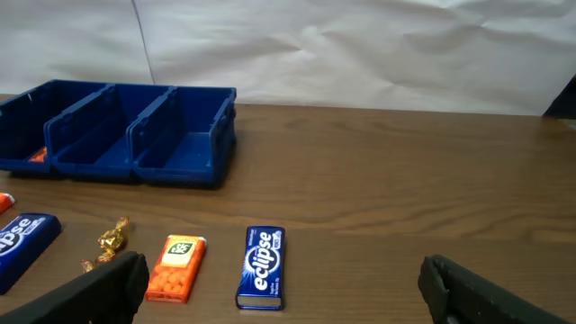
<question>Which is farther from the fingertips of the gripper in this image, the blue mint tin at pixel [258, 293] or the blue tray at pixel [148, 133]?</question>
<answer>The blue tray.</answer>
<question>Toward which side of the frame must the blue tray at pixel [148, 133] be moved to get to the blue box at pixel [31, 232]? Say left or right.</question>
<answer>Left.</answer>
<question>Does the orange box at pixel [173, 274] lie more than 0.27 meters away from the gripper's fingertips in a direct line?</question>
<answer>No.</answer>
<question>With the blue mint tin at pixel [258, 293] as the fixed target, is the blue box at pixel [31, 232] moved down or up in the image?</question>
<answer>Down.</answer>
